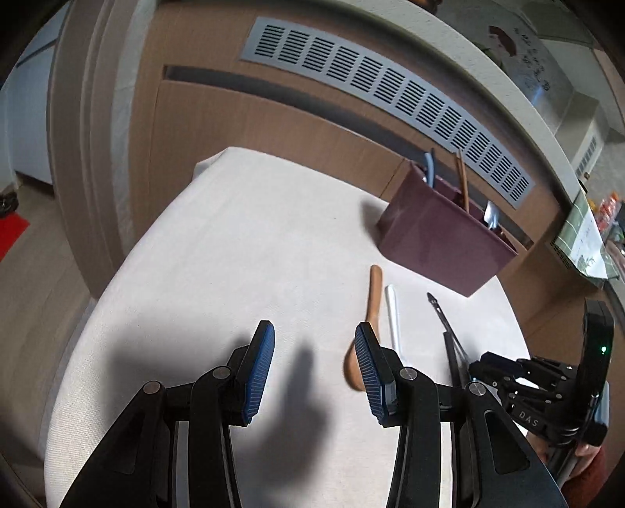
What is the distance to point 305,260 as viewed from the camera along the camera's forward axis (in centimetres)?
22.8

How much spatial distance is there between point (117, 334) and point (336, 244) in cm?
22.6

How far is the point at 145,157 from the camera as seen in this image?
35.4 cm

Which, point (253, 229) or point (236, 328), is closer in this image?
point (236, 328)

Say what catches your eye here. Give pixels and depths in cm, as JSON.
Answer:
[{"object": "maroon utensil holder", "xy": [441, 242], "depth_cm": 25.4}, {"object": "wooden spoon", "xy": [372, 305], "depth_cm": 21.6}, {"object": "black smiley-handled spoon", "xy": [439, 308], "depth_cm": 26.0}, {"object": "round table", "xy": [234, 234], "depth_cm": 21.5}, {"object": "grey vent grille", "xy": [390, 90], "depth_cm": 27.4}, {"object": "white plastic spoon", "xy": [392, 317], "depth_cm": 22.0}]

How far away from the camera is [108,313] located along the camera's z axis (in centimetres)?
11.8

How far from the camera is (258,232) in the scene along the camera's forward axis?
9.01 inches

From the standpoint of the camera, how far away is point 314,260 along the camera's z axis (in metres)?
0.233

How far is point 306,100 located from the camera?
30.3 cm

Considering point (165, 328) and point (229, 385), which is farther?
point (165, 328)

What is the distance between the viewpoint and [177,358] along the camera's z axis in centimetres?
12.5

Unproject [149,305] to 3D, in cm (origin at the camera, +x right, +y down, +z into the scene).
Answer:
(-11.4, 2.9, 13.7)

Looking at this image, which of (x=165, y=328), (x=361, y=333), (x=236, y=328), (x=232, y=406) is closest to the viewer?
(x=232, y=406)

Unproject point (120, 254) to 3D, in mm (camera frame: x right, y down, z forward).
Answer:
(-458, -23, 437)

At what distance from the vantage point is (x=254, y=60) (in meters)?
0.251

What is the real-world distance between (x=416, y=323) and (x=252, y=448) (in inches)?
7.65

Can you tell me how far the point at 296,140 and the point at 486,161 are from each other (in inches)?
13.38

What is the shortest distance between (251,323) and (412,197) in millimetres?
205
